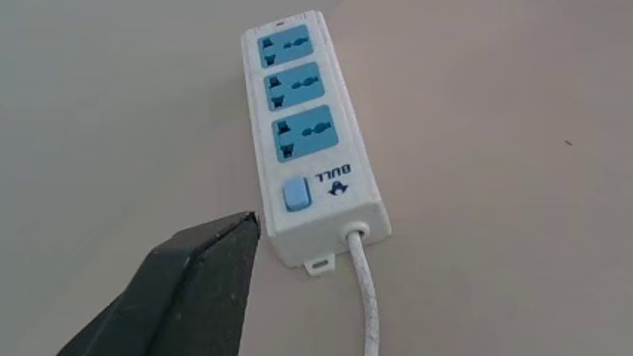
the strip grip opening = 0.050 m.
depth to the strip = 0.279 m.
